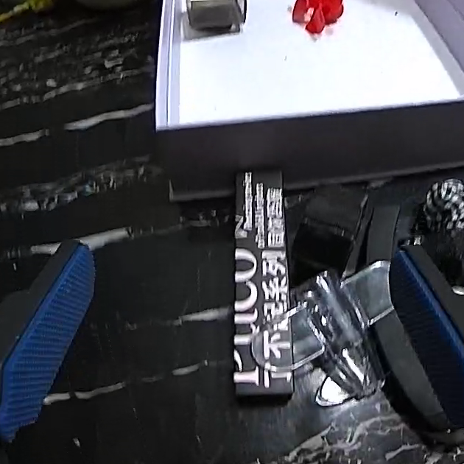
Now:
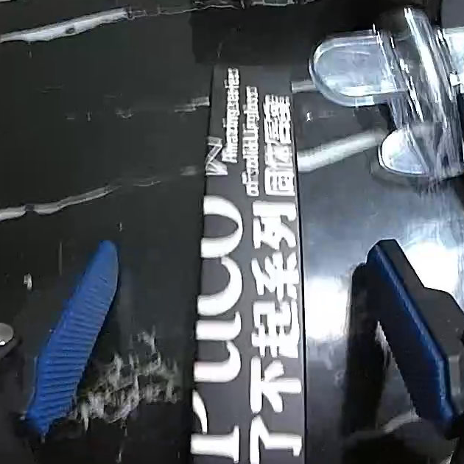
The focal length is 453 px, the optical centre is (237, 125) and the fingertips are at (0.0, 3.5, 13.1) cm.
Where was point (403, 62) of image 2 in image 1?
[325, 320]
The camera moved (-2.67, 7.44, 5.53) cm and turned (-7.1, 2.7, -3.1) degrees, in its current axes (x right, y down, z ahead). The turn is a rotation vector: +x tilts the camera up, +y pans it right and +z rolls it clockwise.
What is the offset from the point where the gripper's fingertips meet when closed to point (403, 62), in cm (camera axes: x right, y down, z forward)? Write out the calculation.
In image 1: (325, 320)
Lens distortion: too large to triangulate
Depth ≈ 14.6 cm
Right of the camera ≈ 5.7 cm
Down from the camera ≈ -2.2 cm
Offset = (right, down, depth) − fingertips = (5.7, -2.2, 14.6) − (0.0, 3.5, 13.1) = (5.7, -5.7, 1.5) cm
Between the fingers? no
